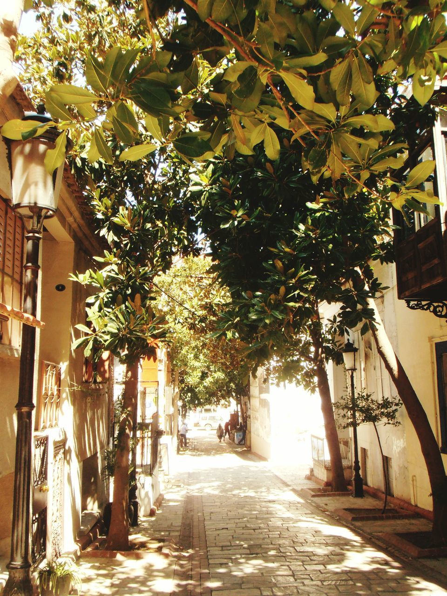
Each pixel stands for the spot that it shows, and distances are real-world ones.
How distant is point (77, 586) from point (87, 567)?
1.81 meters

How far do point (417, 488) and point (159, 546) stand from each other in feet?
19.9

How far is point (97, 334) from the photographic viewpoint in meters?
7.38

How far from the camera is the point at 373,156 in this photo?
3.47 meters

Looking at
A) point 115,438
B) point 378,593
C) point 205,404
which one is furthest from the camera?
point 205,404

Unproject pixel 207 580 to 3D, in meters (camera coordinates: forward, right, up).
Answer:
(7.76, -0.23, -4.19)

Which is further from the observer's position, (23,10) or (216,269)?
(216,269)

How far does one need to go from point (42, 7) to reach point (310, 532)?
11.2m

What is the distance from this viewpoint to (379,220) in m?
8.33

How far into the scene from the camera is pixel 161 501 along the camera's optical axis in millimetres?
15008

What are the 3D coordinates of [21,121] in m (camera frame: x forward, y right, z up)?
(2.58, -0.99, 0.87)

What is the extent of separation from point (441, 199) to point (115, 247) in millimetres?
5401

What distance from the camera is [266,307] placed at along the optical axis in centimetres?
628

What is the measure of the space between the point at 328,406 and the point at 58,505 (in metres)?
9.24

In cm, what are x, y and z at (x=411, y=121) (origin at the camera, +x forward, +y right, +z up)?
(844, 302, 284)

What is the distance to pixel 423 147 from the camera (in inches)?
367

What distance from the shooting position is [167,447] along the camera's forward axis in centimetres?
2031

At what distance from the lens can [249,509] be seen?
44.6ft

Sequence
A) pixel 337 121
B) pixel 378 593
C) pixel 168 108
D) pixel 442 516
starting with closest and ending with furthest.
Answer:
pixel 168 108 < pixel 337 121 < pixel 378 593 < pixel 442 516

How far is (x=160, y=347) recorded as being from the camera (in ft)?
25.9

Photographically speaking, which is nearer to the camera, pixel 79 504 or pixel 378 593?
pixel 378 593

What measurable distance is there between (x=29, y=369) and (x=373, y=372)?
1337 cm

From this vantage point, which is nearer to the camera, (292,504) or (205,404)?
(292,504)
